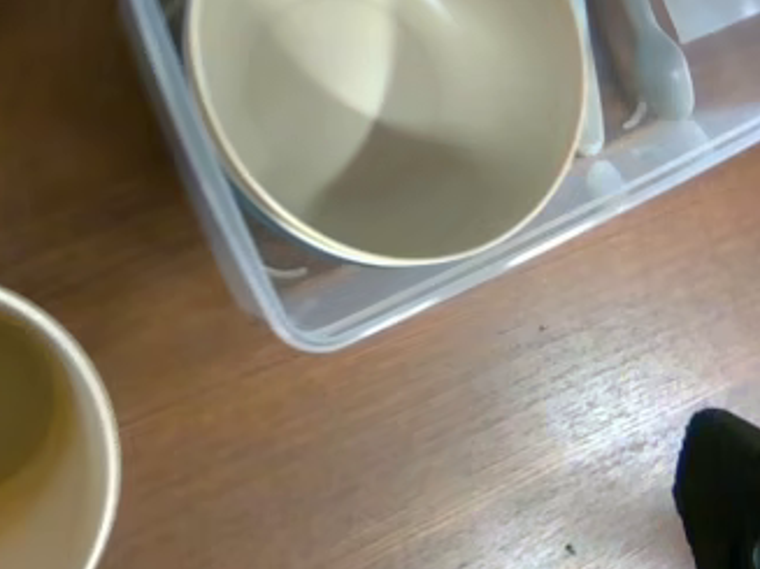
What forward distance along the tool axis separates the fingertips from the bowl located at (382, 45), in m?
0.285 m.

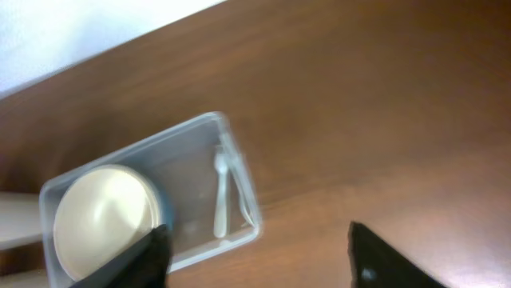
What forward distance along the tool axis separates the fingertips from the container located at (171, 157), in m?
0.347 m.

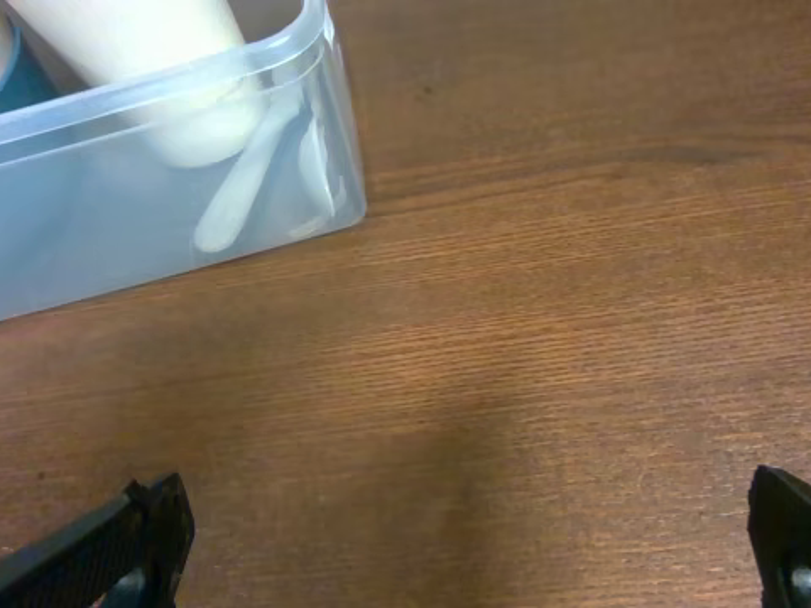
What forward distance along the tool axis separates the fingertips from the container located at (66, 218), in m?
0.124 m.

